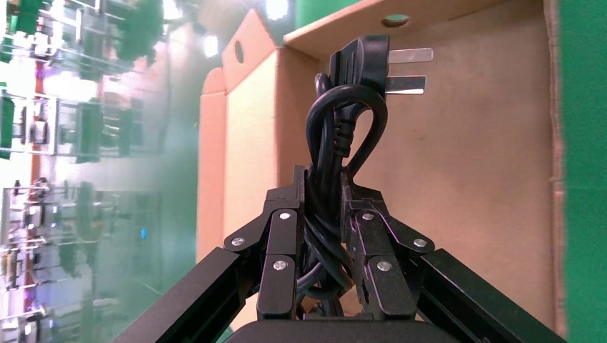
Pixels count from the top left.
greater camera distance (the spot at <11, 146>, the spot at <156, 258>) - the spot at <11, 146>
estimated depth of the spot at <164, 244> - 1.71 m
camera-to-spot at <26, 194> distance - 3.50 m
distant one of the spot at <28, 107>, the spot at <162, 264> - the spot at <28, 107>
the spot at <19, 127> distance from viewpoint - 3.32 m
